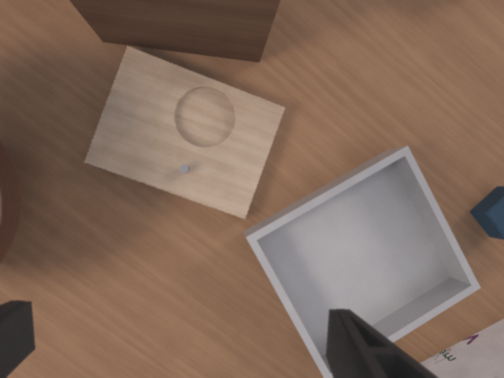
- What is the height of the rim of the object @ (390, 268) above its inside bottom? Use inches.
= 0.9
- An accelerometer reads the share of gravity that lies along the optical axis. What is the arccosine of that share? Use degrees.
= 6
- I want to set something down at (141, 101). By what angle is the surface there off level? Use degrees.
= 0
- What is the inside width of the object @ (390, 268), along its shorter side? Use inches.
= 4.3
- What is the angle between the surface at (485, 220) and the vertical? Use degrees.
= 1
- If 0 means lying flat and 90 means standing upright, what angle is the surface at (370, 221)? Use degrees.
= 0
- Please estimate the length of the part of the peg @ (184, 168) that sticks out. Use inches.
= 0.3
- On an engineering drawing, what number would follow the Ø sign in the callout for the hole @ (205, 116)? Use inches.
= 1.7
